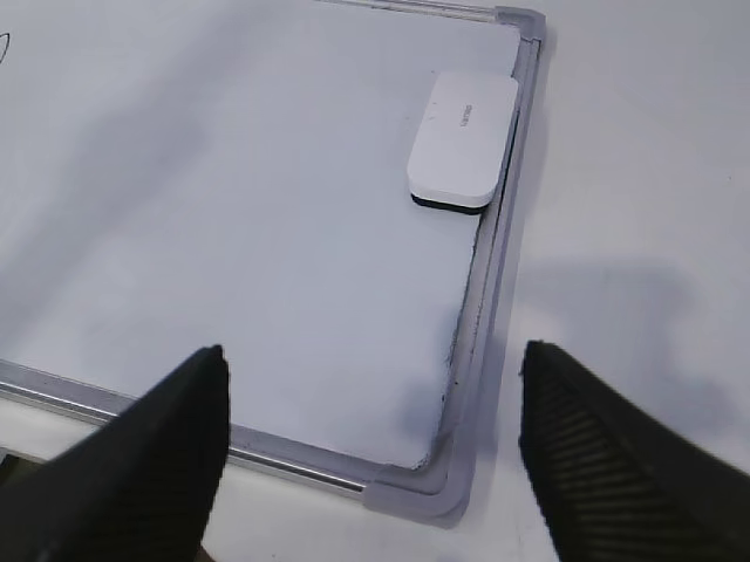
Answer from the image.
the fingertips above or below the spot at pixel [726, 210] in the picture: below
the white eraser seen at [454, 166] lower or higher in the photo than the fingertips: higher
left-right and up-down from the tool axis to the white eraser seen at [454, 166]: 6.0 cm to the right and 3.0 cm down
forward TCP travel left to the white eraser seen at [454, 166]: 27.8 cm
